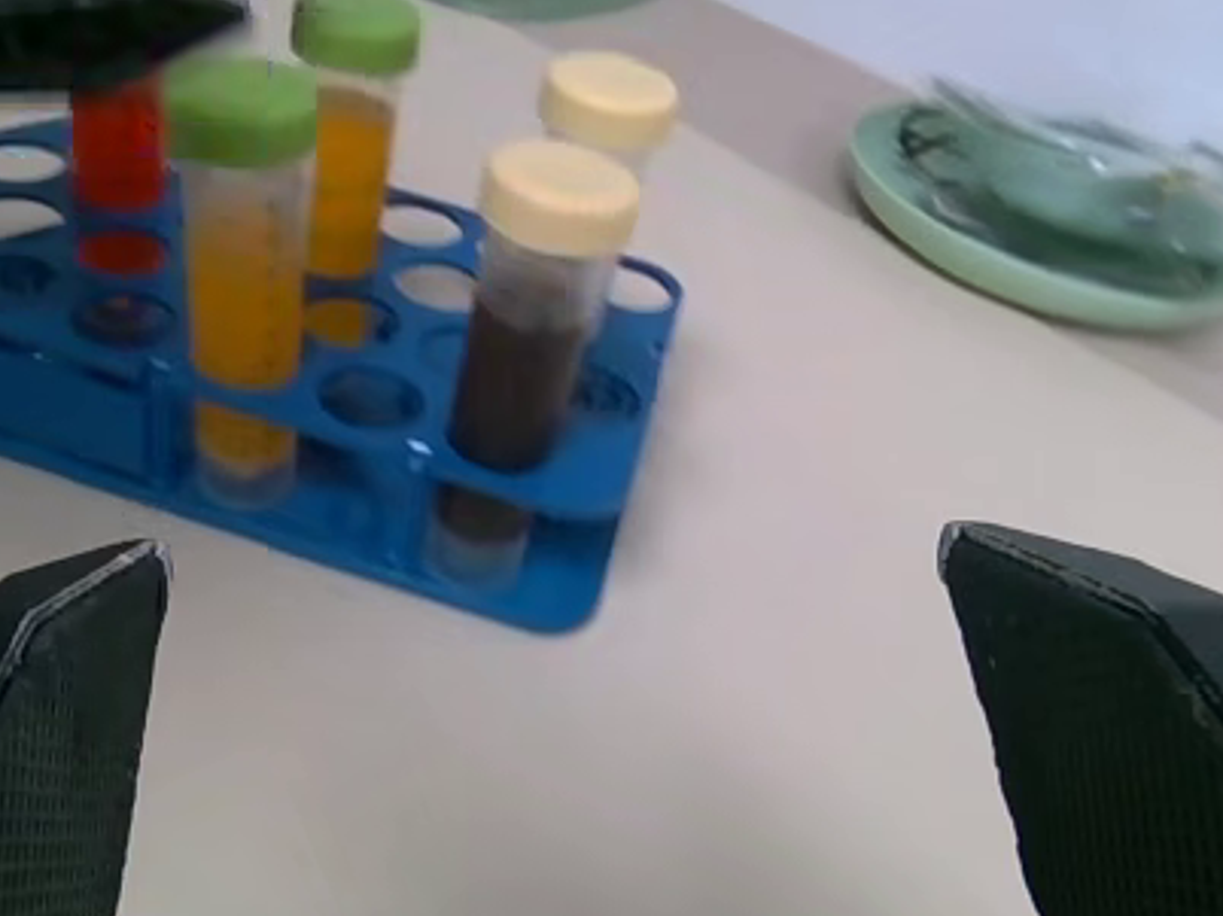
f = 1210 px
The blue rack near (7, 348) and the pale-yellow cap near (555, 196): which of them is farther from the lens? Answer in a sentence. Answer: Measured from the camera, the farther of the blue rack near (7, 348) and the pale-yellow cap near (555, 196) is the blue rack.
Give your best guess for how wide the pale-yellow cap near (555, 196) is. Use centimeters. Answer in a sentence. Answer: To grasp the pale-yellow cap near (555, 196), the gripper must open about 3.1 centimeters.
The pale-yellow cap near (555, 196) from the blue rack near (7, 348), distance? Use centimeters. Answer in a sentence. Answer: The straight-line distance between the pale-yellow cap near (555, 196) and the blue rack near (7, 348) is 15.7 centimeters.
